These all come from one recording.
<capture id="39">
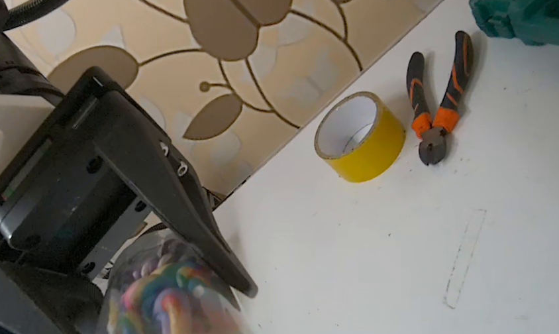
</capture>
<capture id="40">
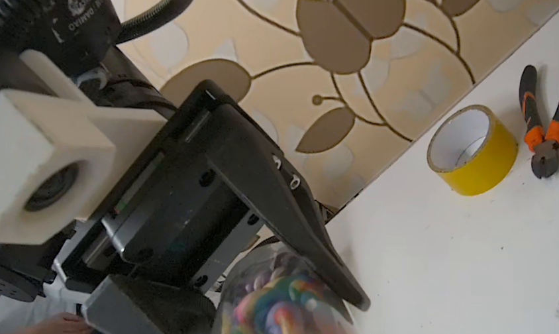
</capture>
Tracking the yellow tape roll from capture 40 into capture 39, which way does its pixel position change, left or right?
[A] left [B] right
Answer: A
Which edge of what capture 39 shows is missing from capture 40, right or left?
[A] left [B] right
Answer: B
